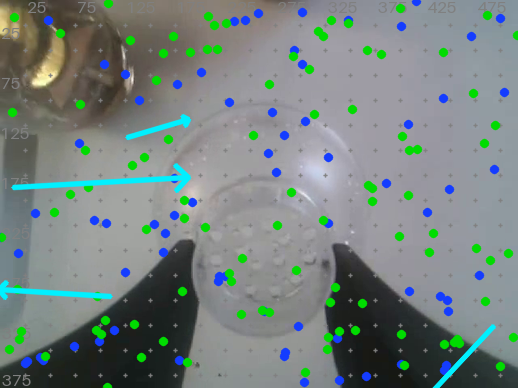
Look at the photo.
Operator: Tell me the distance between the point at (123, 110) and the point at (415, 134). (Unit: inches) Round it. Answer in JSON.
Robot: {"estimate_in": 8}
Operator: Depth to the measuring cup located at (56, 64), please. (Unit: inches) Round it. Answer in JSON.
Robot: {"estimate_in": 8}
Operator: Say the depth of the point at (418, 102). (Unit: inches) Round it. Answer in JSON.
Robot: {"estimate_in": 10}
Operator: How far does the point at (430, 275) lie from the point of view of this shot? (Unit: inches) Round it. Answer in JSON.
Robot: {"estimate_in": 11}
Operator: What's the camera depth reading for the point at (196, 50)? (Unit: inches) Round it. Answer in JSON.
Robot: {"estimate_in": 10}
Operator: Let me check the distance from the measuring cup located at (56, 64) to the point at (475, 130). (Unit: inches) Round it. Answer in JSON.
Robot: {"estimate_in": 10}
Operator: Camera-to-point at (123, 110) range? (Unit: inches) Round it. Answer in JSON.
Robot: {"estimate_in": 11}
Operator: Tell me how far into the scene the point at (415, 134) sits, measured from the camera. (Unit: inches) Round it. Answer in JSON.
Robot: {"estimate_in": 10}
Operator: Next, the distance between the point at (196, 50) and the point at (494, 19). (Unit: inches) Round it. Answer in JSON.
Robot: {"estimate_in": 7}
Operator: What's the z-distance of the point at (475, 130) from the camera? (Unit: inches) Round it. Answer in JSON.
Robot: {"estimate_in": 10}
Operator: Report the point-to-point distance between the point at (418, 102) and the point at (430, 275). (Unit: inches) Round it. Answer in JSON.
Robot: {"estimate_in": 5}
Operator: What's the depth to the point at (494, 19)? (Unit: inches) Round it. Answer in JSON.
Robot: {"estimate_in": 10}
